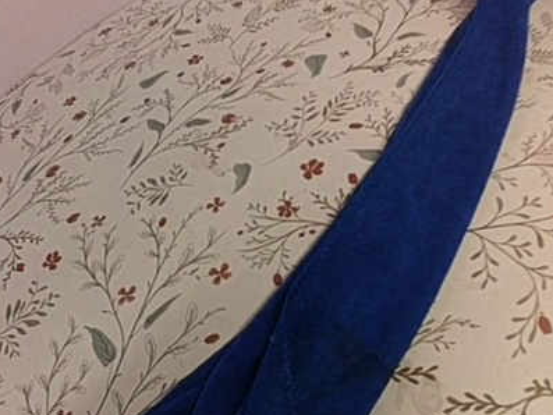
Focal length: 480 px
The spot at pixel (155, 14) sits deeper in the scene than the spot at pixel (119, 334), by 27 cm.
